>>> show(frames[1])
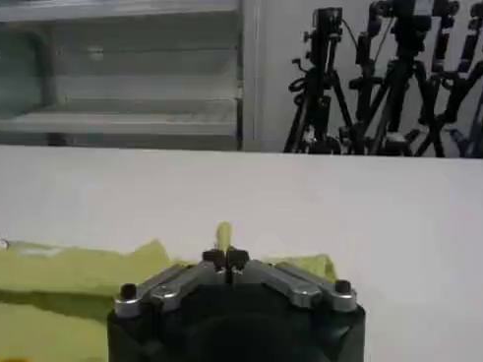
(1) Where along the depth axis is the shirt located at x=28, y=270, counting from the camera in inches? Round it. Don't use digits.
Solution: eleven inches
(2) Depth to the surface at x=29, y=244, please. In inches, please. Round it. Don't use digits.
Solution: thirteen inches
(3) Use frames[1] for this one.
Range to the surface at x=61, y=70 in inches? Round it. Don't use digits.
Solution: fifty-five inches
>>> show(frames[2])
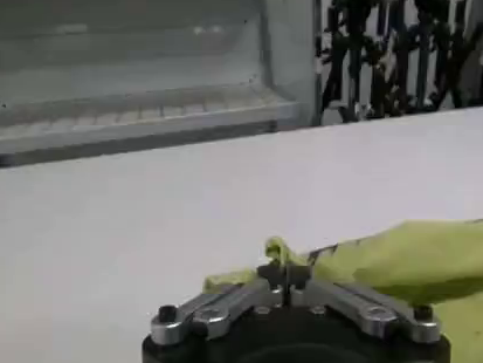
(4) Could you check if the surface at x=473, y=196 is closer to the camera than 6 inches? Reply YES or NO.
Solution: NO
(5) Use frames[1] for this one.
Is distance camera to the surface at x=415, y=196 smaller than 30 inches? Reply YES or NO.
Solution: YES
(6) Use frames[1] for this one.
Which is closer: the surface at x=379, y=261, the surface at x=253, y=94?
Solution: the surface at x=379, y=261
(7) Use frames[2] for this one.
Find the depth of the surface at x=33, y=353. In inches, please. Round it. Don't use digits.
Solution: nine inches
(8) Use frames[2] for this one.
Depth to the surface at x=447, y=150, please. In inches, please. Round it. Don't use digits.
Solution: eighteen inches
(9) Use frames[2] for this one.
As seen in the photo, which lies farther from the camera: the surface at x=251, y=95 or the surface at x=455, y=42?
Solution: the surface at x=455, y=42
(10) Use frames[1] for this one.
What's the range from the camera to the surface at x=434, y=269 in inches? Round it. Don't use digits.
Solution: twelve inches
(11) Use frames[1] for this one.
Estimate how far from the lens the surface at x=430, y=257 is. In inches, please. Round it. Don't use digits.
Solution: thirteen inches
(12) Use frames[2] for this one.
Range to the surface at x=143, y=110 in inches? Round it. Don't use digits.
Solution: forty-three inches
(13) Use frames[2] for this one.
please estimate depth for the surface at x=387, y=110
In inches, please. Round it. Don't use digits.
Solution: forty-five inches
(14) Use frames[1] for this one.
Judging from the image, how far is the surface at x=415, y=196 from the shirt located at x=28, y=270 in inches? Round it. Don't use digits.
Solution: eighteen inches
